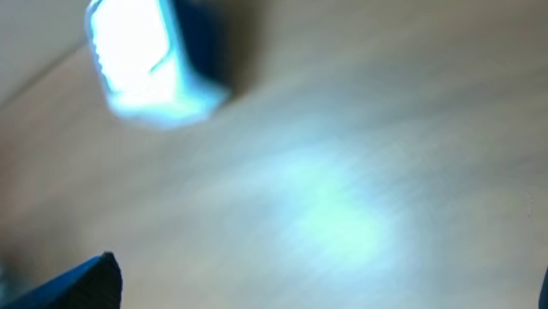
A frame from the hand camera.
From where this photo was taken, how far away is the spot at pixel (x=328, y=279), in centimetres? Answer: It's about 32.1 centimetres away.
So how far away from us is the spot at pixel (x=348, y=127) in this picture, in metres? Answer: The depth is 0.316 metres.
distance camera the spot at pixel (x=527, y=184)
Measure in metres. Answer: 0.231 metres from the camera.
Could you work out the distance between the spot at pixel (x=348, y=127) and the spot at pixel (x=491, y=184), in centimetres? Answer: It's about 10.9 centimetres.
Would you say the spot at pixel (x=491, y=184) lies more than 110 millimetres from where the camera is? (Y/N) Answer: Y
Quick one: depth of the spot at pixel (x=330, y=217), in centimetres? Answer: I'd estimate 32.3 centimetres.
